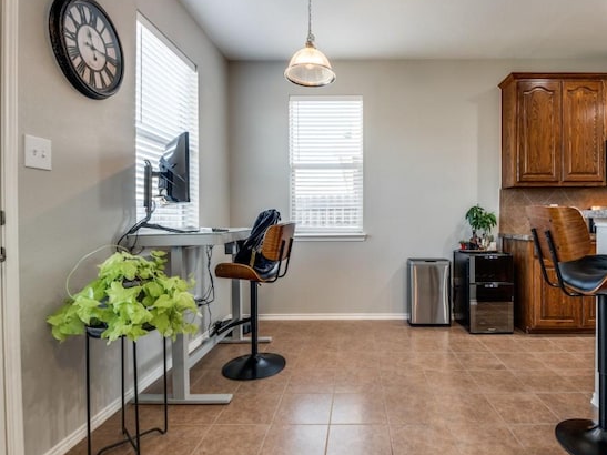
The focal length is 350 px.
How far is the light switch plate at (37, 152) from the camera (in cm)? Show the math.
Endpoints: (38, 136), (38, 169)
Actual size ≈ 14.0 cm
Size in the image = 169 - 136 = 33 px
Distance = focal length · actual size / size in the image = 350 · 14.0 / 33 = 148.5 cm
